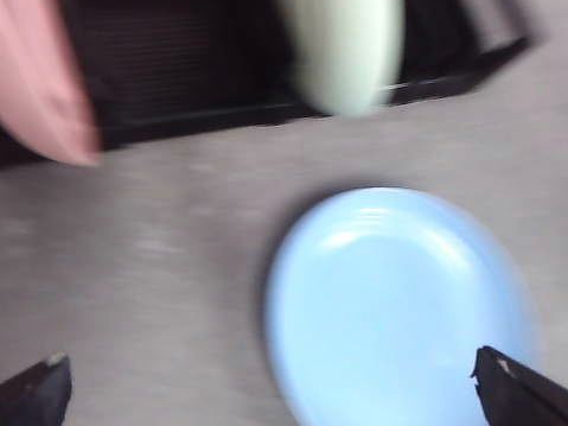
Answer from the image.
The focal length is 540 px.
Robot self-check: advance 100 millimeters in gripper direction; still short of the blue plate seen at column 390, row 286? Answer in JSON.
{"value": true}
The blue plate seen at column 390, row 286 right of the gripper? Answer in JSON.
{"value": true}
